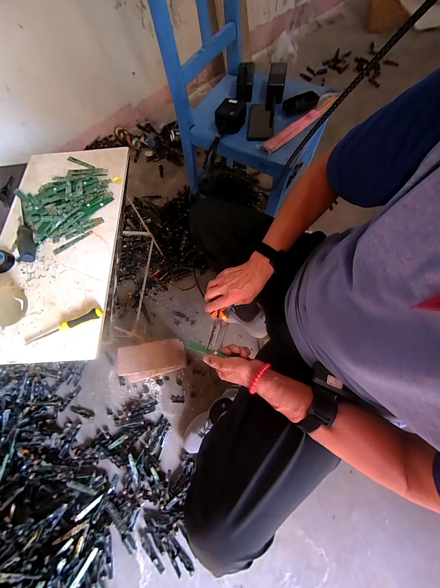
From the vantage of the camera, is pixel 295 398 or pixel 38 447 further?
pixel 38 447

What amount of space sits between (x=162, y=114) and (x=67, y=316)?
123.4 cm

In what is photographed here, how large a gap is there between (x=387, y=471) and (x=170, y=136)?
4.596ft

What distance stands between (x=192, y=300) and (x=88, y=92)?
108.9cm

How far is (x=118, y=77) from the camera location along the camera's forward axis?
939 millimetres

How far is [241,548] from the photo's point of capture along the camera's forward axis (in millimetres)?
253

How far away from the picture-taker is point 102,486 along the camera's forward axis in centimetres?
65.2

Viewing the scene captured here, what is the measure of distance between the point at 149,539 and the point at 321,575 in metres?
0.501

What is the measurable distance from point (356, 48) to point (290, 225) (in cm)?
148.9

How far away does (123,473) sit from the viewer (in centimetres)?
67.6

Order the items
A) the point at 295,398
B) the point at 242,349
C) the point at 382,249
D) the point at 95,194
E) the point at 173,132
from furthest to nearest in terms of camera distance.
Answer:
the point at 173,132, the point at 95,194, the point at 242,349, the point at 295,398, the point at 382,249

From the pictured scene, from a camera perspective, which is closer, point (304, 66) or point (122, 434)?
point (122, 434)

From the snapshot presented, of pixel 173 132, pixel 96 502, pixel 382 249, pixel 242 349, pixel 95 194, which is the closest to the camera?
pixel 382 249

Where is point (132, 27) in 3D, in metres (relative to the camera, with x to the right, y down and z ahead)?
(-0.356, -1.083, 0.824)

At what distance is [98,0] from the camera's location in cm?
74.1

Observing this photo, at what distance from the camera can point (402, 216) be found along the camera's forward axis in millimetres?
212

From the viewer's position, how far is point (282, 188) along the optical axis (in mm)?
617

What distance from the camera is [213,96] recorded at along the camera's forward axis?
2.122ft

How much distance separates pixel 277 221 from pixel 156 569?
3.277 feet

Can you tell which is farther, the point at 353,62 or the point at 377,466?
the point at 353,62

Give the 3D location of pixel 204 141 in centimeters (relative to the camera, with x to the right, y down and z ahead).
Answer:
(-4.8, -47.9, 63.7)

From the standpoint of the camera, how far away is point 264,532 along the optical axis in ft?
0.878

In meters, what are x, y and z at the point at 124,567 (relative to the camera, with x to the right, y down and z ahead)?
(-0.276, 0.789, 0.585)
